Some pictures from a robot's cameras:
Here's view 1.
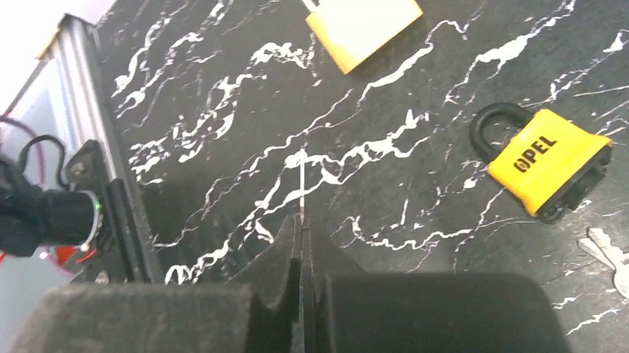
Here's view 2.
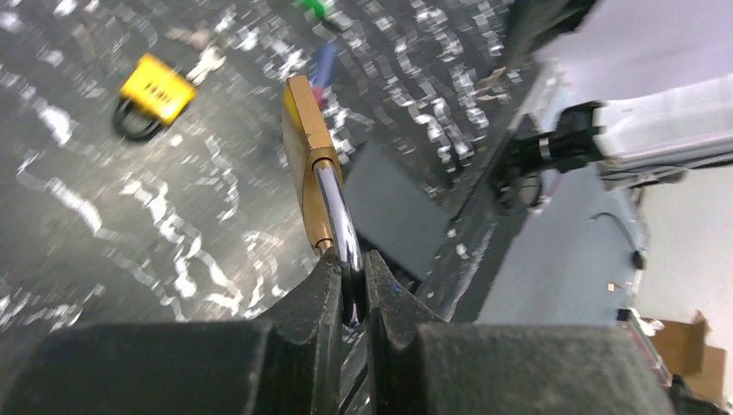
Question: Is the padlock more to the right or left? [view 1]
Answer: right

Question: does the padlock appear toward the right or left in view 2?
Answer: left

